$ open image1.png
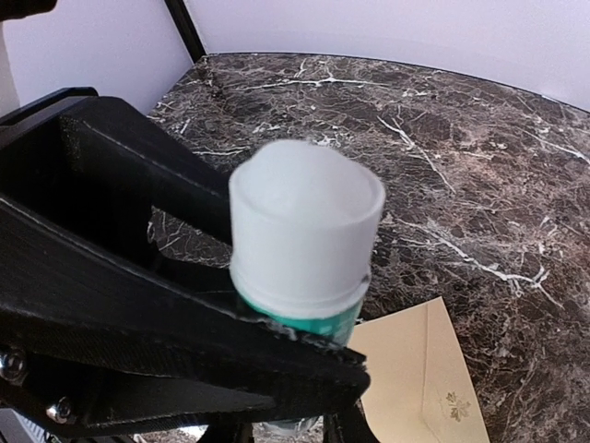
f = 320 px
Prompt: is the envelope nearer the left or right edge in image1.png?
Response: right

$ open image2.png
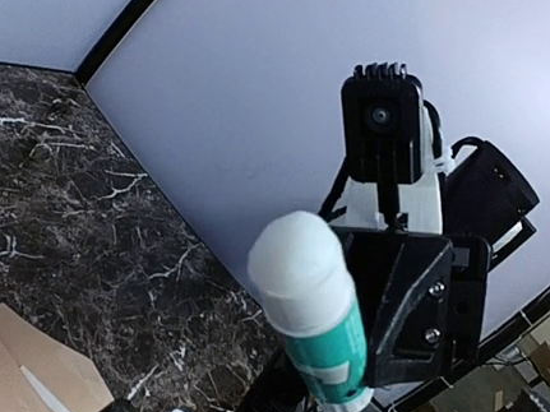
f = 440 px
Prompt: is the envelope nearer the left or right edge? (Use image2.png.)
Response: left

